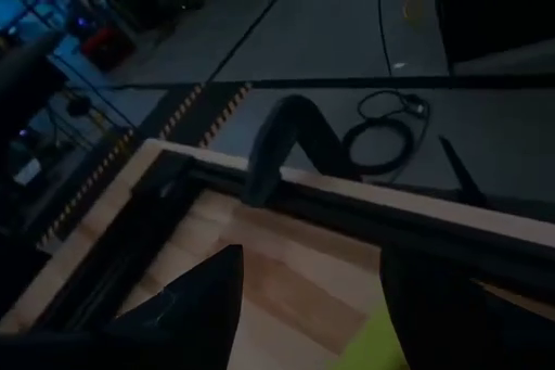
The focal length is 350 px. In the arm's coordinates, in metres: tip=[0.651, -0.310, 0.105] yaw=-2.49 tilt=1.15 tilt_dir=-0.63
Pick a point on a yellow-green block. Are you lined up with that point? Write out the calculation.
Yellow-green block: pixel (371, 347)
Spot straight below the gripper: (404, 338)
Error right in the picture ≈ -0.018 m
Error up in the picture ≈ -0.002 m
Picture right, in the arm's axes = (cos(yaw), sin(yaw)) = (cos(-2.49), sin(-2.49)) = (-0.795, -0.606)
Picture up, in the arm's axes = (-sin(yaw), cos(yaw)) = (0.606, -0.795)
Move = error right × picture right + error up × picture up = -0.018 × (-0.795, -0.606) + (-0.002) × (0.606, -0.795) = (0.013, 0.012) m
Goal = tip + move = (0.651, -0.310) + (0.013, 0.012) = (0.664, -0.298) m
Length of the move = √(0.013² + 0.012²) = 0.018 m
Lined up (within 0.02 m)? 0.018 < 0.02, so yes
